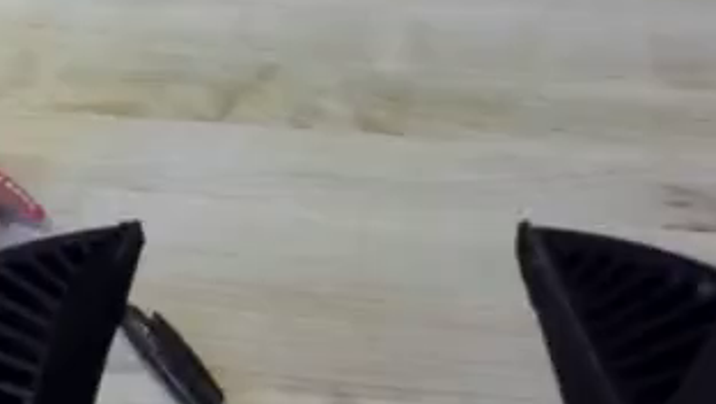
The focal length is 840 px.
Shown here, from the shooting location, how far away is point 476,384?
0.32 meters

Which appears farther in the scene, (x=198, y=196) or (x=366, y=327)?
(x=198, y=196)

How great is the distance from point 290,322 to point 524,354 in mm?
93

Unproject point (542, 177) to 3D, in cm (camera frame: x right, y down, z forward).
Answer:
(8.4, -1.1, 38.9)

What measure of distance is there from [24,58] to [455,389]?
28.0 centimetres

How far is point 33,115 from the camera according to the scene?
406 mm

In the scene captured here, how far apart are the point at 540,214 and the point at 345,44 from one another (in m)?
0.14

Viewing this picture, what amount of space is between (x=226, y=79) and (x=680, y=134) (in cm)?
22.4

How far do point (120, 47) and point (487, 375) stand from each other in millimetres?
256

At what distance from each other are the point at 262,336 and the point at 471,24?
218 mm

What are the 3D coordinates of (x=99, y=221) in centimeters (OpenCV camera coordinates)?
(-11.4, 0.9, 36.8)

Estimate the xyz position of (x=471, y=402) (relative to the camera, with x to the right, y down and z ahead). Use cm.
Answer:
(4.2, 7.5, 31.9)

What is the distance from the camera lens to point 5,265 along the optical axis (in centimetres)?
15.5

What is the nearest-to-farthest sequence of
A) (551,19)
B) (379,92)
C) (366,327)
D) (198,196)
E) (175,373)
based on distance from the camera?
(175,373) < (366,327) < (198,196) < (379,92) < (551,19)

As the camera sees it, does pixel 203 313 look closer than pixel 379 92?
Yes

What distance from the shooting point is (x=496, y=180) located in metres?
0.39

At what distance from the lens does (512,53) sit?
0.44 m

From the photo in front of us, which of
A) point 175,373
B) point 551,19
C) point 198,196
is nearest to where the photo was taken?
point 175,373

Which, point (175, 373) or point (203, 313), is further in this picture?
point (203, 313)

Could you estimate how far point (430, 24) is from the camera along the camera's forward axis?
0.46m

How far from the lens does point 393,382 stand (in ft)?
1.06

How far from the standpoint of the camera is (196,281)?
0.35m

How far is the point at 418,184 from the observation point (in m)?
0.38
